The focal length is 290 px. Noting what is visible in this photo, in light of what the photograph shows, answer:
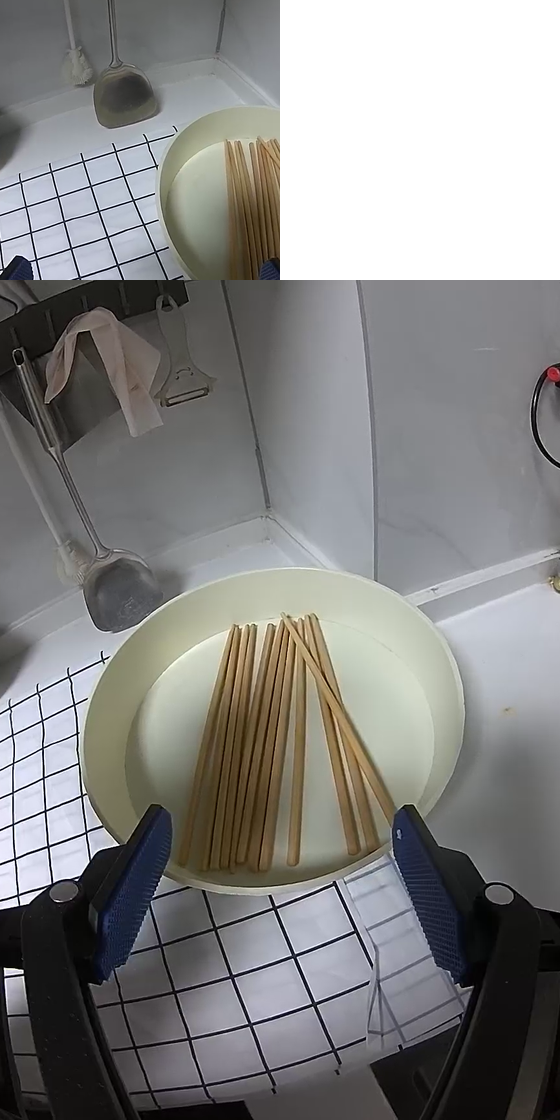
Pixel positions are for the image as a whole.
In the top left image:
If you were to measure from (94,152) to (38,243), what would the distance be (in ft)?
0.485

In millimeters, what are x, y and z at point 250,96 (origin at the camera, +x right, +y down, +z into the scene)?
(198, -83, 486)

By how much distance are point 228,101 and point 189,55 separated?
0.387 ft

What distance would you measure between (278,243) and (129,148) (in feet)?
0.781

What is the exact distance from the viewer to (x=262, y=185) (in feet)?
1.134

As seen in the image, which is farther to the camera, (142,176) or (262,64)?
(262,64)

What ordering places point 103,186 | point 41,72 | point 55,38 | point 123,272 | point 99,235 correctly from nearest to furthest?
point 123,272
point 99,235
point 103,186
point 55,38
point 41,72

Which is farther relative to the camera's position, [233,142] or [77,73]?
[77,73]

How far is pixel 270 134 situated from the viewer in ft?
1.289

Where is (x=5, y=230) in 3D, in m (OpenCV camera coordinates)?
(-0.182, 0.116, 0.337)

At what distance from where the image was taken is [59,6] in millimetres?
375

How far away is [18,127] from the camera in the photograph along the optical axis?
47.2 centimetres

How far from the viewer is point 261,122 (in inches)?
15.12

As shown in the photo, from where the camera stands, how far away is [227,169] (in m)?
0.367

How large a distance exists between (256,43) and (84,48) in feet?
0.937

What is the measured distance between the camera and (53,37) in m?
0.407

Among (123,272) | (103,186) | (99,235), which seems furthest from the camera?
(103,186)

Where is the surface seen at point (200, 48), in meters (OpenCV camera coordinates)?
(0.118, -0.182, 0.533)

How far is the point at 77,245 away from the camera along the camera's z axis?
322 millimetres

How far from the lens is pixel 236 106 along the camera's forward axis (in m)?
0.370

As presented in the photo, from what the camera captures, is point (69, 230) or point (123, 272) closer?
point (123, 272)

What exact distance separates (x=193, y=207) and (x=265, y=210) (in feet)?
0.300

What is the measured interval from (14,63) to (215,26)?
1.214 ft
